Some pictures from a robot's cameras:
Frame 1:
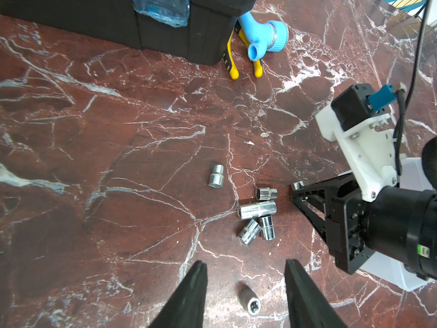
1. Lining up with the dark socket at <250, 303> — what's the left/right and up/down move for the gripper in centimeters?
0.6 cm right; 12.0 cm down
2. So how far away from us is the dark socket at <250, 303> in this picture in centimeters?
19.1 cm
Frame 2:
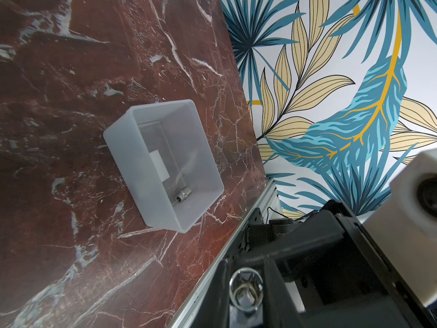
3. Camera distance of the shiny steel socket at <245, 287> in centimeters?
7.3 cm
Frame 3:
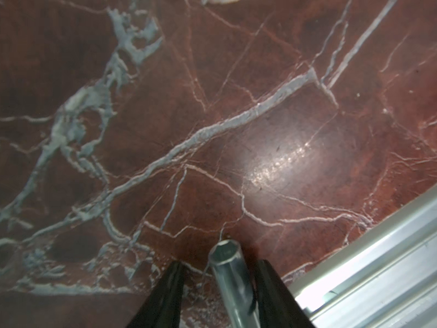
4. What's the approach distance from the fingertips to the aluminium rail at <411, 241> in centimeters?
1.5 cm
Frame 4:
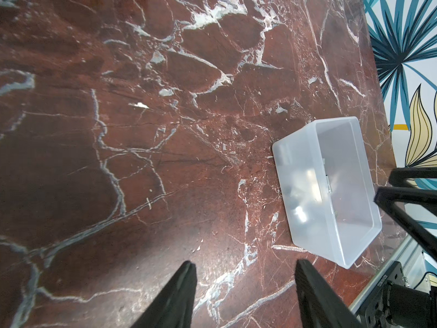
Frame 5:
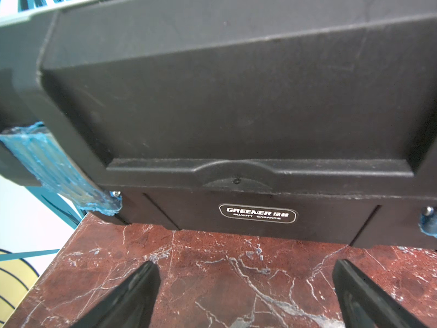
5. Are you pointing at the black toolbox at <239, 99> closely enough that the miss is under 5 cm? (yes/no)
no
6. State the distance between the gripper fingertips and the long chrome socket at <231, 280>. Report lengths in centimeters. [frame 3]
0.9 cm
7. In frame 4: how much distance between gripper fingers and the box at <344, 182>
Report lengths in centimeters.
23.2 cm
